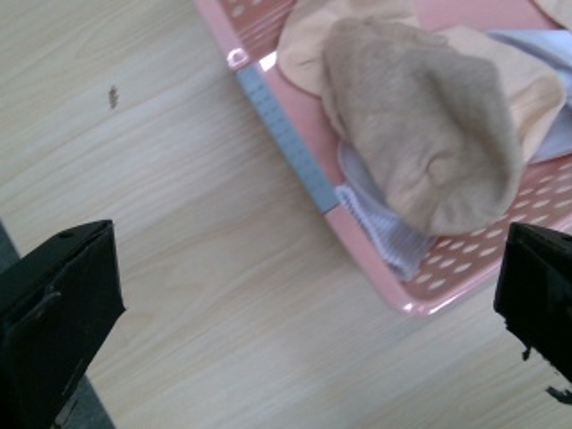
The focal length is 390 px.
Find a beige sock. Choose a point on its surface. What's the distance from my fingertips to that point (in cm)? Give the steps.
Where the fingertips would meet: pixel (304, 240), depth ≈ 11.4 cm
Beige sock: pixel (412, 93), depth ≈ 21.2 cm
Forward = object depth − fingertip depth = 21.2 − 11.4 = 9.8 cm
Right of the fingertips ≈ 6.7 cm
Down from the fingertips ≈ -7.4 cm
Total distance = √(forward² + right² + down²) = √(9.8² + 6.7² + (-7.4)²) = 14.0 cm
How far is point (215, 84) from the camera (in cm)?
27.0
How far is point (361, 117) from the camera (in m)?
0.226
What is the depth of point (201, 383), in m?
0.264
